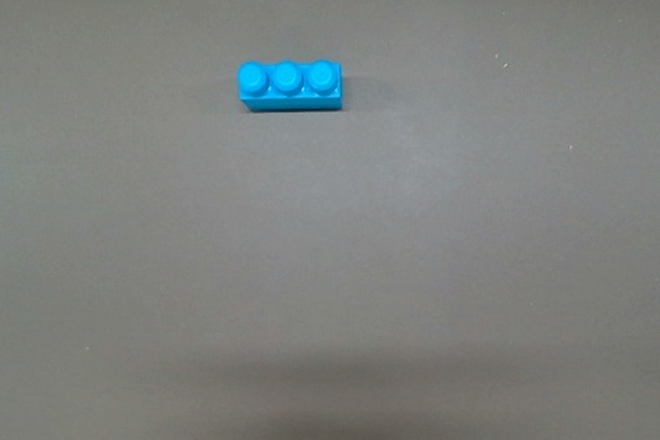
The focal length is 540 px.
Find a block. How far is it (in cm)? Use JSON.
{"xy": [286, 86], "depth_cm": 48.1}
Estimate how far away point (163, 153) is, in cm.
53.8
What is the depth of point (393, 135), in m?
0.527
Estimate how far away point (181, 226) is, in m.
0.547
